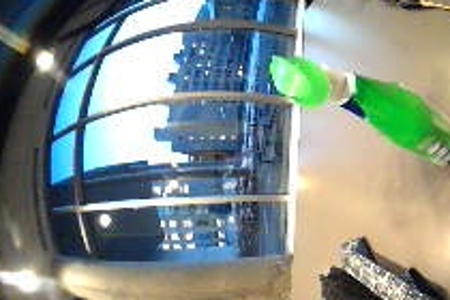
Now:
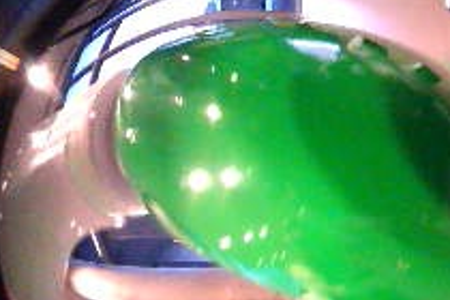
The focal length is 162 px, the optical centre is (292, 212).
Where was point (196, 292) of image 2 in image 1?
[187, 284]
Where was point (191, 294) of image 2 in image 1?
[182, 286]
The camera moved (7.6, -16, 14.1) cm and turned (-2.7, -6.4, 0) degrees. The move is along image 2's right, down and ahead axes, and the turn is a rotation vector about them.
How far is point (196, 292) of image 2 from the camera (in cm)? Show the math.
Same point in image 1: (187, 284)
Lens distortion: too large to triangulate
Depth ≈ 144.5 cm
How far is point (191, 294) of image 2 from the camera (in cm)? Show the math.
Same point in image 1: (182, 286)
Lens distortion: too large to triangulate
Depth ≈ 143.0 cm
